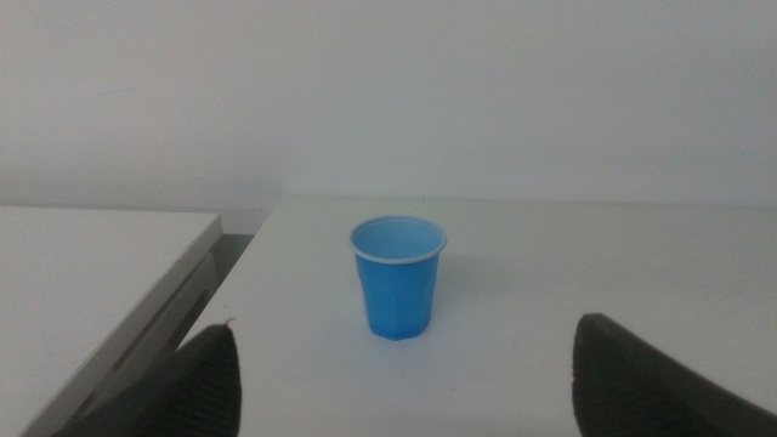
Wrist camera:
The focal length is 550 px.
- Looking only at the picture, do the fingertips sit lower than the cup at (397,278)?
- yes
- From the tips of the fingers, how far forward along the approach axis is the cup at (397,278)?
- ~9.1 inches
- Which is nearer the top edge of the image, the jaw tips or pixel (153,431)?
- the jaw tips
